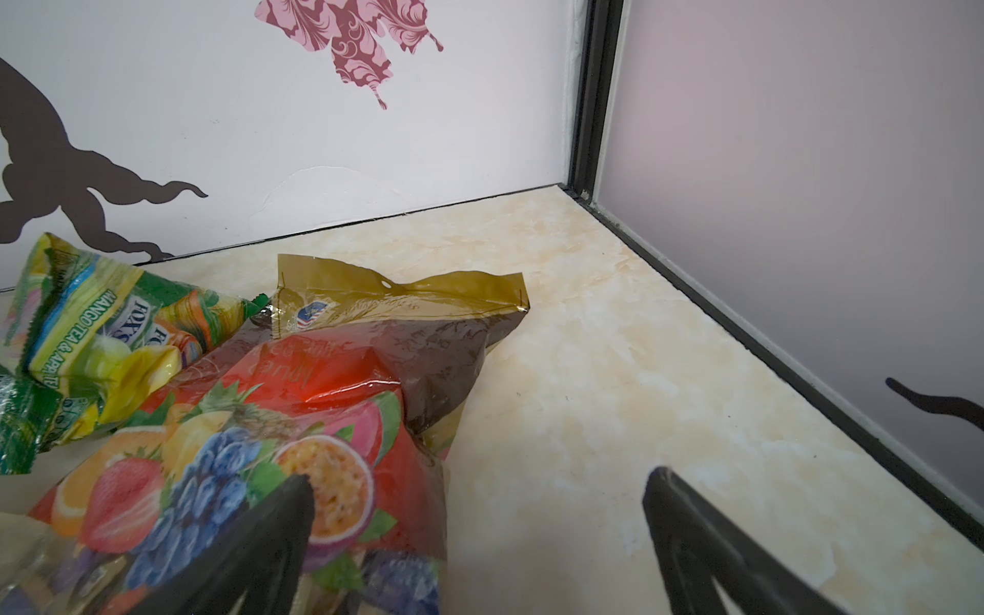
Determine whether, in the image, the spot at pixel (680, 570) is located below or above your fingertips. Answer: below
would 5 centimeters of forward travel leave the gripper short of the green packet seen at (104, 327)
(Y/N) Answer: Y
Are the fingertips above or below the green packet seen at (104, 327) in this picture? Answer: below
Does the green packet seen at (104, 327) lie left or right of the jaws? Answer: left
